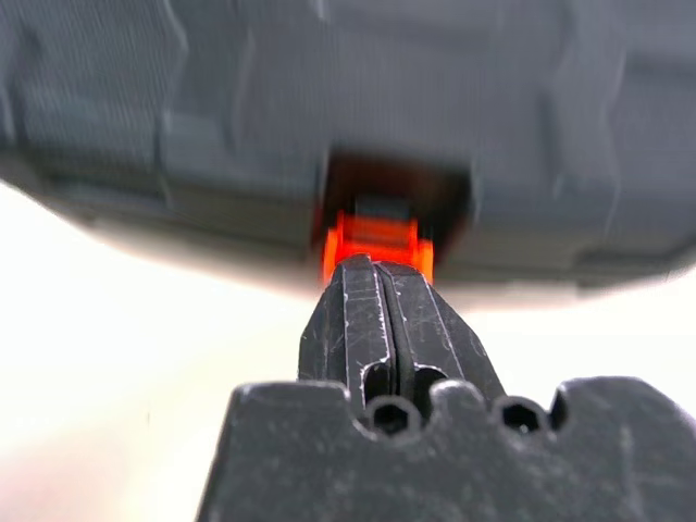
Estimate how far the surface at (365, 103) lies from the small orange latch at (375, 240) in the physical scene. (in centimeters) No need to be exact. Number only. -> 3
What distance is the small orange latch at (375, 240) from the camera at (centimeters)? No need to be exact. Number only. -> 10
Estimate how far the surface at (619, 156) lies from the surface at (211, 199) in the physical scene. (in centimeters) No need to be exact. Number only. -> 10
